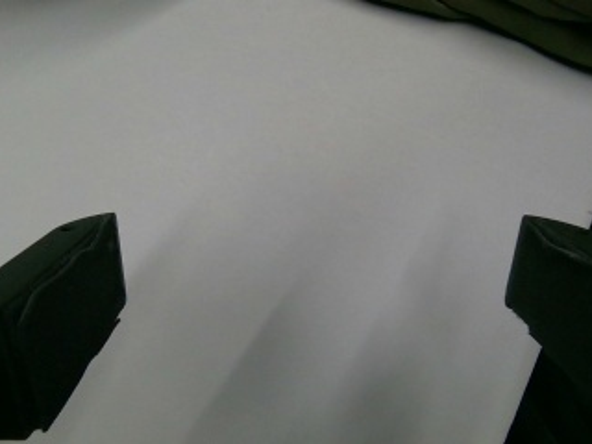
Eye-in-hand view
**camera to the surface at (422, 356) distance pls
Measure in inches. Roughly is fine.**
6 in.

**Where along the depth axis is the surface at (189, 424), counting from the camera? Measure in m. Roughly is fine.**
0.13 m.

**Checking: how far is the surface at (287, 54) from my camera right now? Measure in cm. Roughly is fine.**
23 cm.

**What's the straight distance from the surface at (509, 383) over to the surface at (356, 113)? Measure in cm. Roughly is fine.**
13 cm.

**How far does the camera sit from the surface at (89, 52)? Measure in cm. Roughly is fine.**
23 cm.

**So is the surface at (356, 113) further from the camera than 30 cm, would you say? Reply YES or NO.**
NO.

